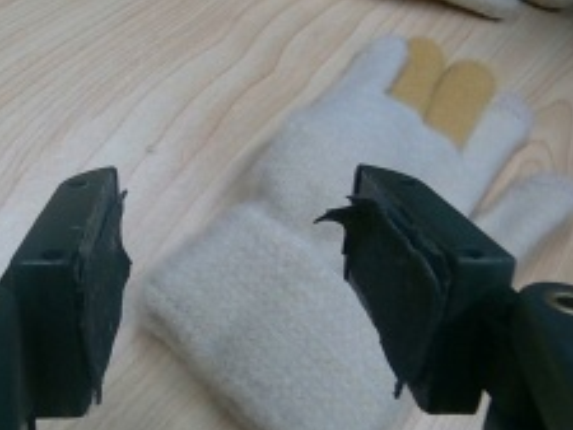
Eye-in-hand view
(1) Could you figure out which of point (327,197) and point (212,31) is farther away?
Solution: point (212,31)
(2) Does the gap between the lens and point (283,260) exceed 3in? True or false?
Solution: true
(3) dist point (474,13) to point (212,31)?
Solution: 5.9in
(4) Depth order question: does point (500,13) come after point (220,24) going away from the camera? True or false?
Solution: true
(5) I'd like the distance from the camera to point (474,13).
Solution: 12.3in
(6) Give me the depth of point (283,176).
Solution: 7.0in
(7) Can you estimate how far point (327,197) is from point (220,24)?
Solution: 4.7in
